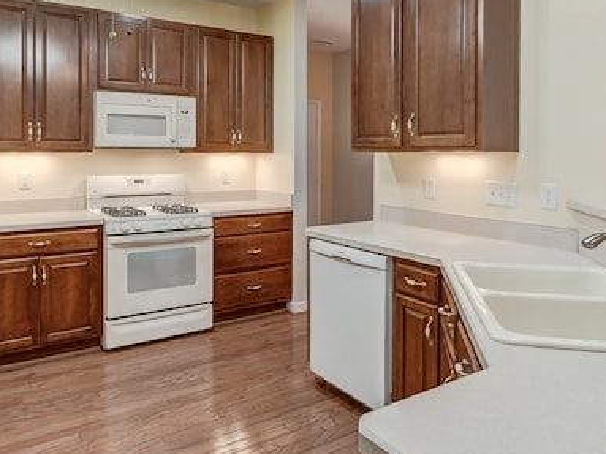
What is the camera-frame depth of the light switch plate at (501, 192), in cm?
258.0
